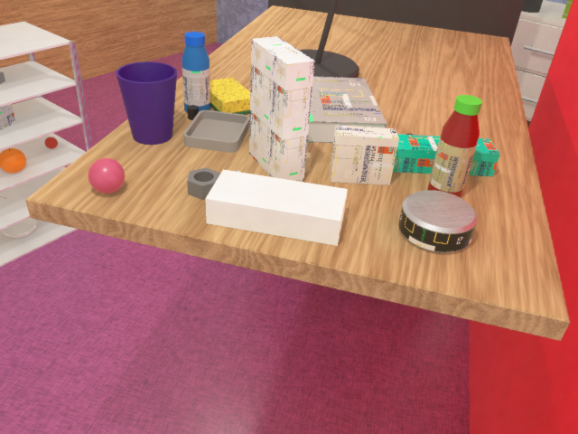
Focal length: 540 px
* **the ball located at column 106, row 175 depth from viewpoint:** 63.4 centimeters.
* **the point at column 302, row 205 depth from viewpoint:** 60.2 centimeters.
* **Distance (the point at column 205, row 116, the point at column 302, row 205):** 31.5 centimeters.
